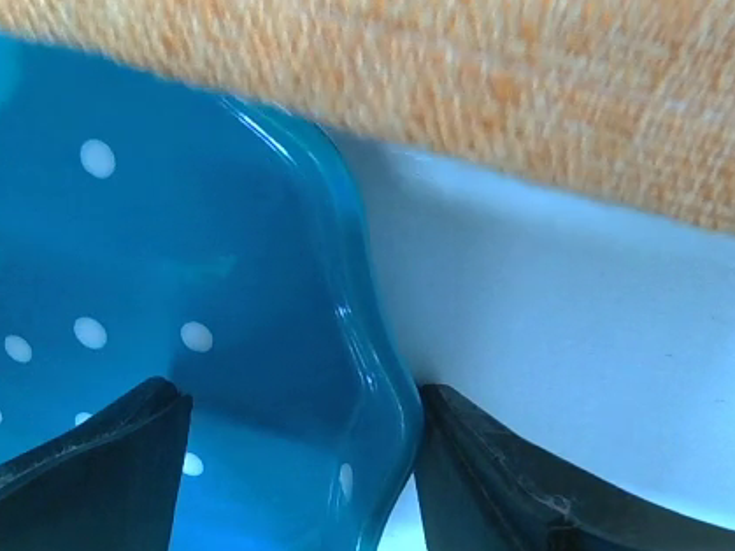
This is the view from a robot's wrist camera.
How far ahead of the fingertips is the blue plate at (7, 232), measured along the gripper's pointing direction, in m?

approximately 0.023 metres

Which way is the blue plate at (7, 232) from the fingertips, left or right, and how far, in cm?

6.3 centimetres left

